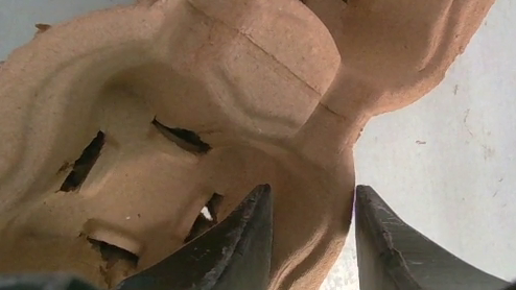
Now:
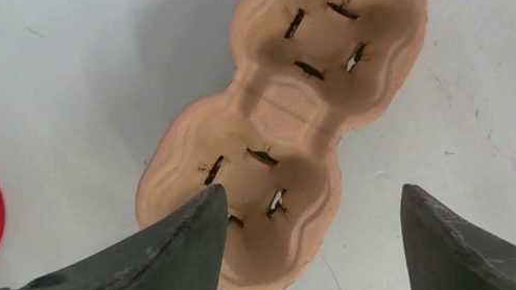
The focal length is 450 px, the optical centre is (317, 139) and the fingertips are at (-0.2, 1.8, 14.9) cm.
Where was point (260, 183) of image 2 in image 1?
[177, 188]
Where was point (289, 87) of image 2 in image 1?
[293, 22]
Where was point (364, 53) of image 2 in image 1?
out of view
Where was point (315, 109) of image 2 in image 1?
[332, 71]
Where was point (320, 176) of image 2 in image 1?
[322, 189]
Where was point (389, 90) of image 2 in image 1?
[447, 52]
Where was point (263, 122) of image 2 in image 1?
[232, 83]
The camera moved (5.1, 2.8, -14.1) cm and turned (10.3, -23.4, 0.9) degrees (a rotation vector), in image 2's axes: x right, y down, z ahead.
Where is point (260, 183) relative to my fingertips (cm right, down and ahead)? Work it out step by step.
Match in image 1: (177, 188)
Lens distortion: small
Without the rotation = (177, 188) rotated by (-10.3, 23.4, -0.9) degrees = (366, 271)
Parallax in x = 366 − 260 = 106 px
Pixels from centre = 366 − 317 = 49 px
Depth = (focal length × move right − pixels from centre × move ahead) / parallax = (450 × 5.1 − 49 × (-14.1)) / 106 = (2295 − (-690.9)) / 106 = 2985.9 / 106 = 28.2 cm
Right of the camera = (x − centre x) × depth / focal length = (260 − 317) × 28.2 / 450 = -3.6 cm
Down from the camera = (y − centre y) × depth / focal length = (183 − 139) × 28.2 / 450 = 2.8 cm
From the fingertips = (right, down, depth) − fingertips = (-3.6, 2.8, 28.2) − (-0.2, 1.8, 14.9) = (-3.4, 1.0, 13.3) cm
Between the fingers? no
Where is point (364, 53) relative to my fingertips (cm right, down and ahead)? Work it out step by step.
Match in image 1: out of view, so can't triangulate
Depth ≈ 27.6 cm
Right of the camera = (x − centre x) × depth / focal length = (364 − 317) × 27.6 / 450 = 2.9 cm
Down from the camera = (y − centre y) × depth / focal length = (53 − 139) × 27.6 / 450 = -5.3 cm
From the fingertips = (right, down, depth) − fingertips = (2.9, -5.3, 27.6) − (-0.2, 1.8, 14.9) = (3.1, -7.1, 12.7) cm
Between the fingers? no
